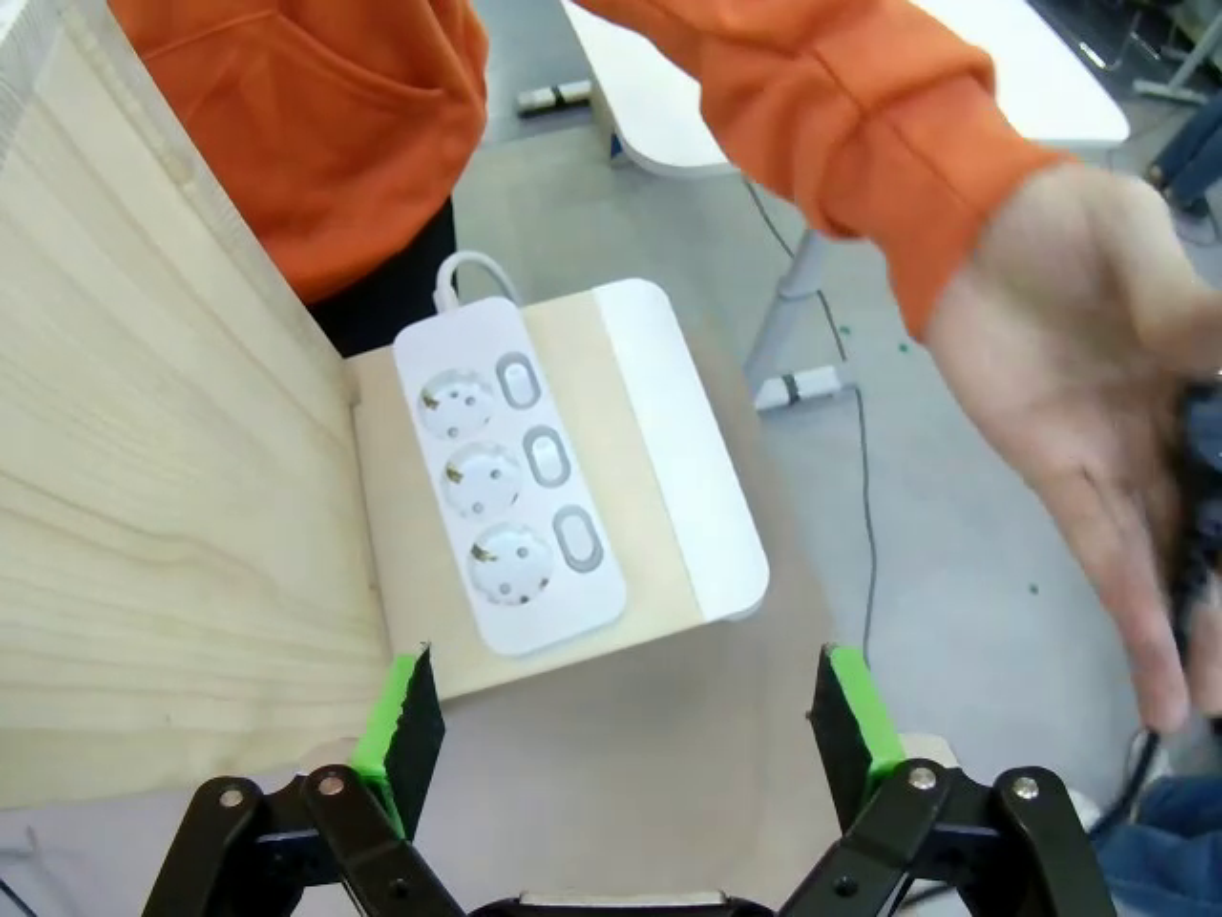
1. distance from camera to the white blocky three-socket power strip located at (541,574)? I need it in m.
It's 0.30 m away.
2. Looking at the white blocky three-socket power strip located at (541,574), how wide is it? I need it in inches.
3 in
